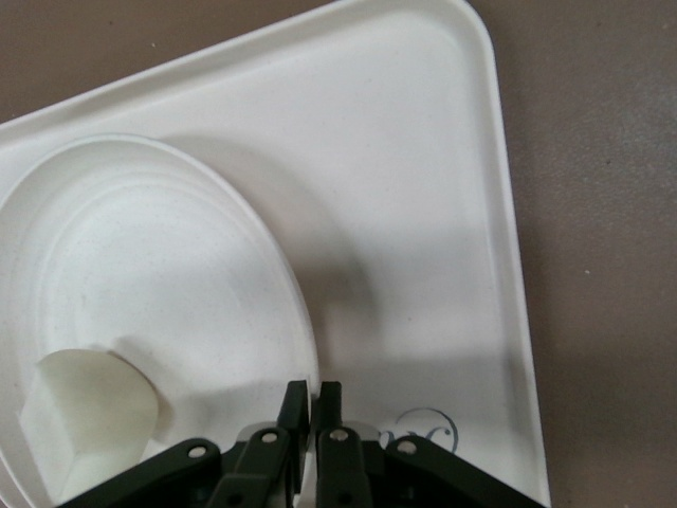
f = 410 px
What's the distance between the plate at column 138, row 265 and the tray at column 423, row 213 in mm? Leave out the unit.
139

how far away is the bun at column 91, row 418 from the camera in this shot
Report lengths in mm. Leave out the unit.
178

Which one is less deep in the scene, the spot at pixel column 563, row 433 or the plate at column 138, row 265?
spot at pixel column 563, row 433

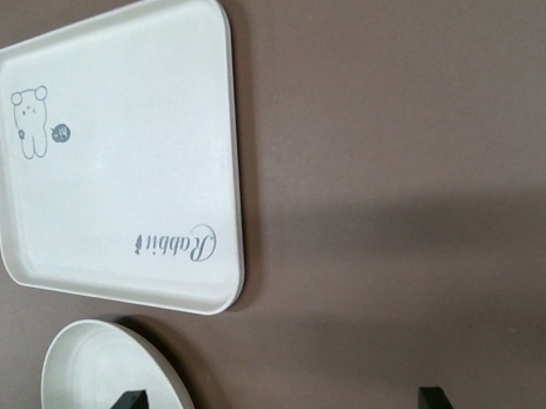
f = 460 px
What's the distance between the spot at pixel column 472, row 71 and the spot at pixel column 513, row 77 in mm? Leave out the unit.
20

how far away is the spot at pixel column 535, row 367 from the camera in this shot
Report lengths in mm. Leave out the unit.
212

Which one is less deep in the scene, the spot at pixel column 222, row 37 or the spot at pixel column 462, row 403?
spot at pixel column 462, row 403

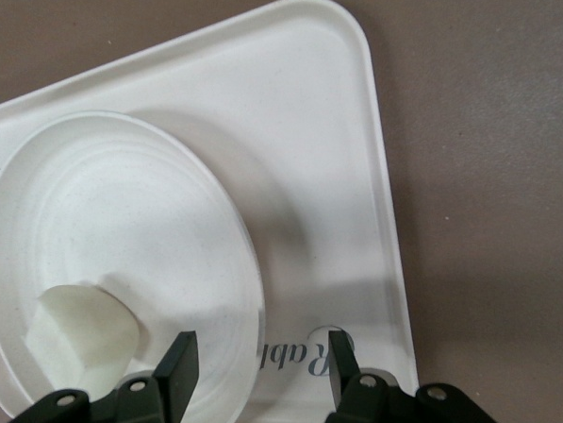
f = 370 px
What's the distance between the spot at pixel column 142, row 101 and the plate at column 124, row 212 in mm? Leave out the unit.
68

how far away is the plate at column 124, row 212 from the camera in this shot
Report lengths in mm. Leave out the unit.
227

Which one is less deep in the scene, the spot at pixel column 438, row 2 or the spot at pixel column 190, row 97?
spot at pixel column 438, row 2

